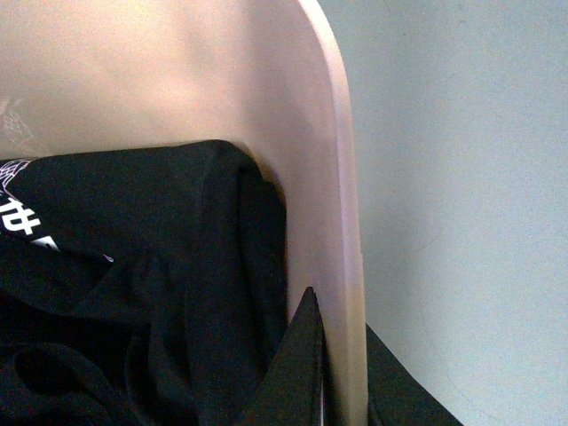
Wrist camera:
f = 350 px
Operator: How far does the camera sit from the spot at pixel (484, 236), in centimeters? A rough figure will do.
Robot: Approximately 30 centimeters.
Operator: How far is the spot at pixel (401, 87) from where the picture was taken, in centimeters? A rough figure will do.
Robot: Approximately 31 centimeters.
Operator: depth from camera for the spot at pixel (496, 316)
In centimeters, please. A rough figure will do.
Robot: Approximately 29 centimeters.
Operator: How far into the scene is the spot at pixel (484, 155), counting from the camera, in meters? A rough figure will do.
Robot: Approximately 0.31 meters.
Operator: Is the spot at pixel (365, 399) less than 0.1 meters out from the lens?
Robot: Yes.
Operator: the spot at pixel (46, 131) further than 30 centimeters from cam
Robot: No.
